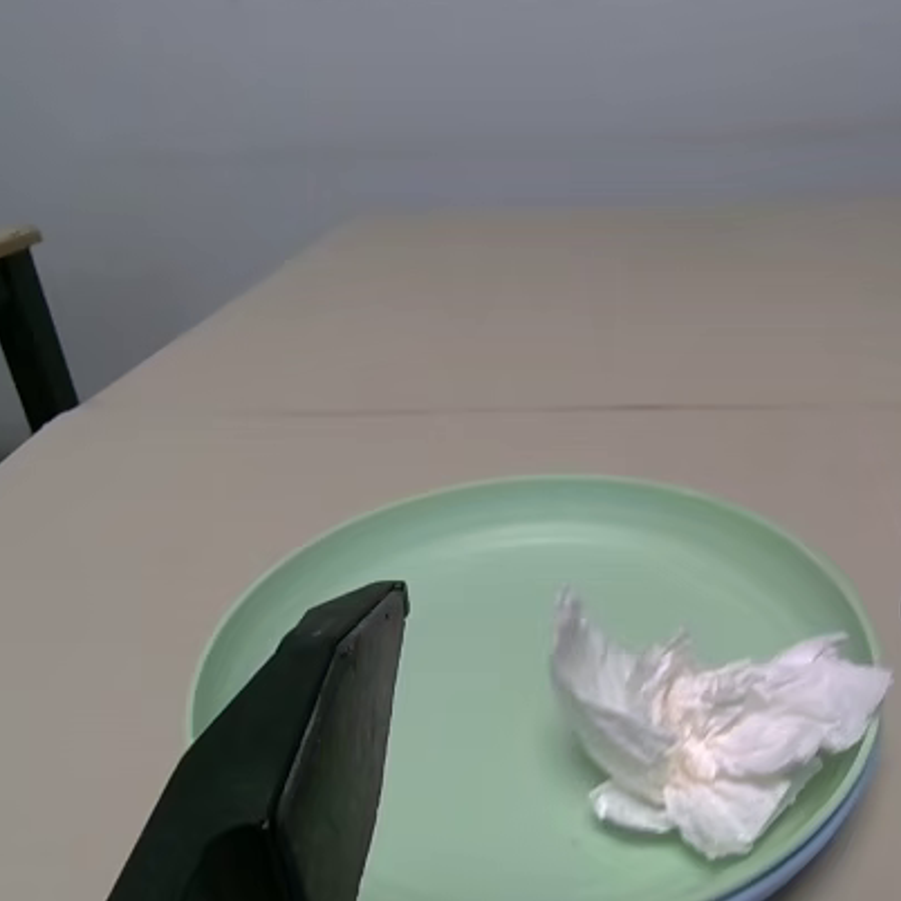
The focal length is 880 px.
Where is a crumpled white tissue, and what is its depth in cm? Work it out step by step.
Pixel: (716, 722)
Edges: (568, 715), (836, 755)
Apparent size = sqrt((836 - 568)^2 + (755 - 715)^2) = 271 px
Real size ≈ 6.4 cm
Distance from the camera = focal length * real size / apparent size = 880 * 6.4 / 271 = 20.8 cm
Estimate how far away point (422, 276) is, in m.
0.75
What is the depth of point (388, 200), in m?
1.34
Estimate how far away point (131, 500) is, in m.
0.41
